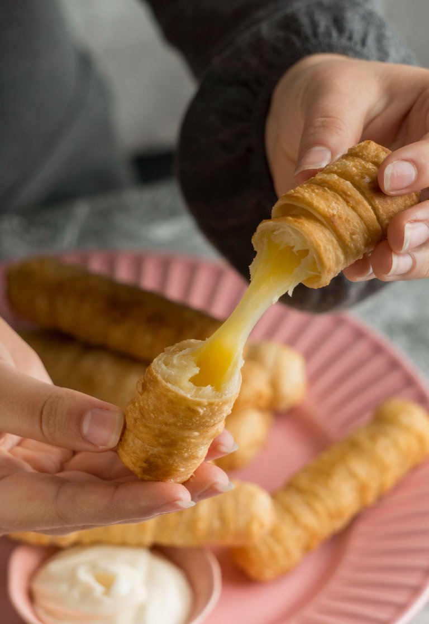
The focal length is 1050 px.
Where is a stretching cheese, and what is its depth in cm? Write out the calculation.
Location: (251, 308)
Endpoints: (199, 384), (296, 246)
Span in the image = √((296 - 199)² + (384 - 246)²) = 169 px
Physical span ≈ 5.5 cm
Depth = focal length · physical span / span in the image = 1050 · 5.5 / 169 = 34.2 cm
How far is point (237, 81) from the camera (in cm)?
51.4
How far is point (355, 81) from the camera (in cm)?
40.3
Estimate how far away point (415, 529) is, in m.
0.497
